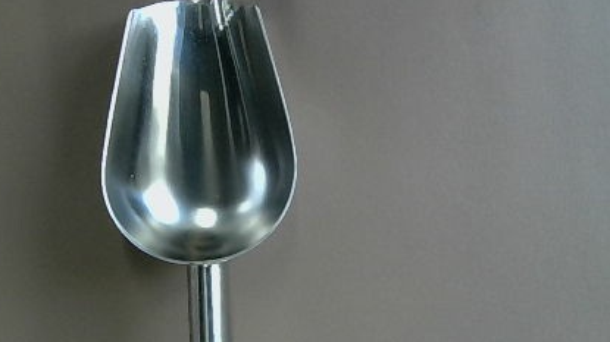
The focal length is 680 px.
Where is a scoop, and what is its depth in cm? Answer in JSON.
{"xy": [200, 157], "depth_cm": 35.4}
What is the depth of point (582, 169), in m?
0.377
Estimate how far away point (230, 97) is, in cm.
35.8
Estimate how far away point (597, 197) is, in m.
0.377
